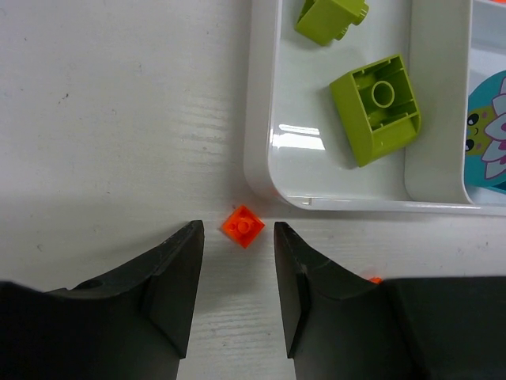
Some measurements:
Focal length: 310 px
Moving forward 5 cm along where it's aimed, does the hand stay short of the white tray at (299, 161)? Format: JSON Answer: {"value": false}
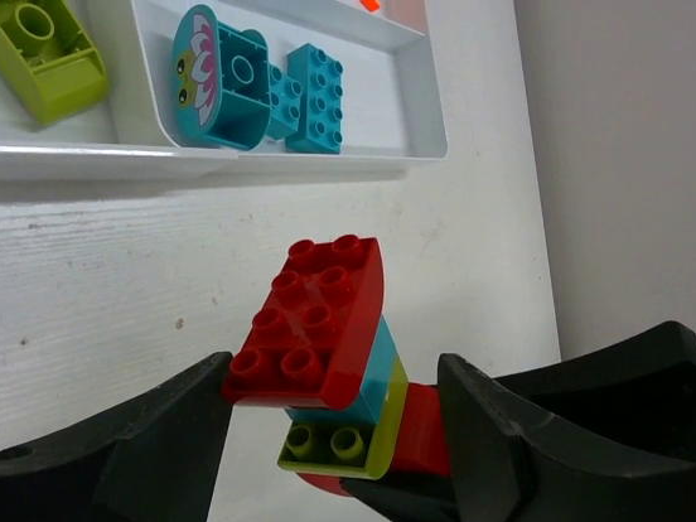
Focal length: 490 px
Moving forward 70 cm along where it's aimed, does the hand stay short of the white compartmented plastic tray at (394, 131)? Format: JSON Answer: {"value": false}
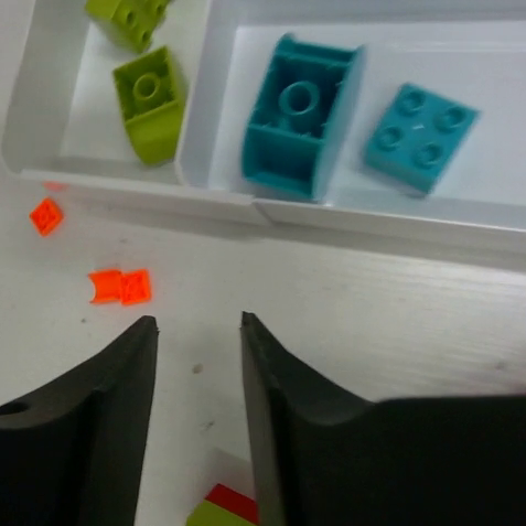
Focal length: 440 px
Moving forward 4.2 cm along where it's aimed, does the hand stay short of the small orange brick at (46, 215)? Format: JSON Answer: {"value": true}
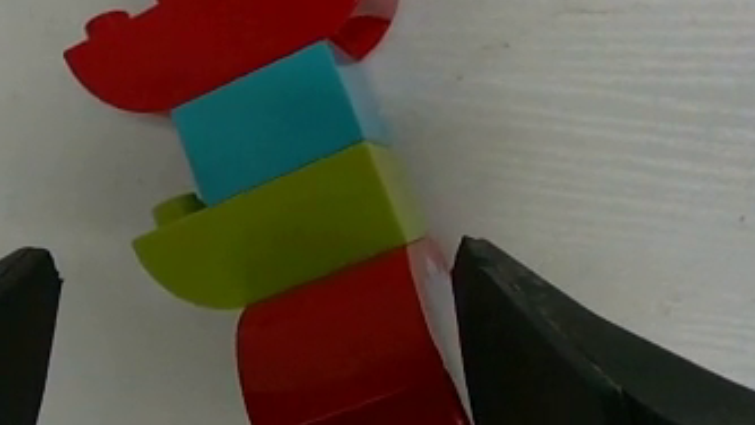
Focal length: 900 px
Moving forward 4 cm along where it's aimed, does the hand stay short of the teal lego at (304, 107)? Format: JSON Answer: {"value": false}
